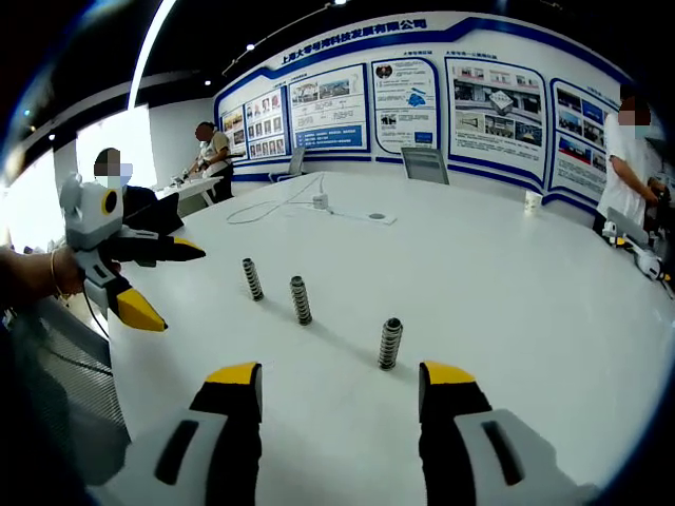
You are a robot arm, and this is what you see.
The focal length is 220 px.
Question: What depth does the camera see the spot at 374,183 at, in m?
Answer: about 0.883 m

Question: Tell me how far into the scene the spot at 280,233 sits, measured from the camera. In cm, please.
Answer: about 46.9 cm

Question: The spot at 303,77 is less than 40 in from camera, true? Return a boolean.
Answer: false

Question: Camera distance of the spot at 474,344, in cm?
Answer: about 19.3 cm

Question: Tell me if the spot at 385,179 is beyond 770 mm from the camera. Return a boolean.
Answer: true

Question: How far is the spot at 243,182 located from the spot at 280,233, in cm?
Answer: about 415.8 cm

